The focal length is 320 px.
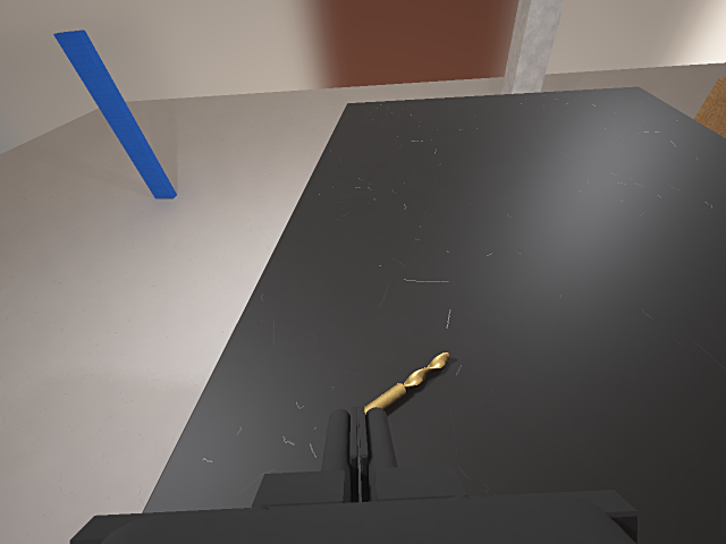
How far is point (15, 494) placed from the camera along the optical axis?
103.7cm

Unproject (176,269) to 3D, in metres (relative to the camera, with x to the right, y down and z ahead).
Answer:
(-1.053, -0.016, 1.793)

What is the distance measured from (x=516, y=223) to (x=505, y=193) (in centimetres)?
6.3

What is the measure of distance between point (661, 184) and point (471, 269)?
0.276m

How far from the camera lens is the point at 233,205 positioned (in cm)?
224.2

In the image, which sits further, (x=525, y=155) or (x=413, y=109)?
(x=413, y=109)

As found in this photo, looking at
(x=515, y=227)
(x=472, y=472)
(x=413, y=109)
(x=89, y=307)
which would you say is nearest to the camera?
(x=472, y=472)

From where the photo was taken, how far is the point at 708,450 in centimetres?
18.1

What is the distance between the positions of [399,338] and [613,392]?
0.144 metres

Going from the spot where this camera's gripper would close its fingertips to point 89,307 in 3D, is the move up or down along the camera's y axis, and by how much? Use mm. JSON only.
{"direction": "down", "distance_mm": 134}

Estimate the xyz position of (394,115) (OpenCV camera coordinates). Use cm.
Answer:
(6.1, -30.6, 61.8)

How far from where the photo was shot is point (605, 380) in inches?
8.44

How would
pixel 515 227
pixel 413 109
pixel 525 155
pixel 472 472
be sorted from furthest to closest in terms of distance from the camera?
pixel 413 109
pixel 525 155
pixel 515 227
pixel 472 472

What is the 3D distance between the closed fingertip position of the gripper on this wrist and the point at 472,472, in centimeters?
12.4

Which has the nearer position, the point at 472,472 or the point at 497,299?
the point at 472,472

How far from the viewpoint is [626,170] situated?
0.400 meters

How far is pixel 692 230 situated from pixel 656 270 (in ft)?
0.270

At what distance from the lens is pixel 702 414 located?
0.194 m

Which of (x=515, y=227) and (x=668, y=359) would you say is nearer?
(x=668, y=359)

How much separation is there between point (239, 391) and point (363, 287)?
13.3cm

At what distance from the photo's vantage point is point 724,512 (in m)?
0.161

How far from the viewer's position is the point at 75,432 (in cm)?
116.9

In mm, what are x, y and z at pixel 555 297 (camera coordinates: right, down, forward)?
(162, 22, 268)

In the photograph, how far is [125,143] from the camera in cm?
211.7

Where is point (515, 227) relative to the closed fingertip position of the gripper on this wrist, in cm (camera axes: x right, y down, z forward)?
(16.4, -9.8, 23.8)

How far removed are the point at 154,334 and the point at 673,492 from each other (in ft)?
5.659
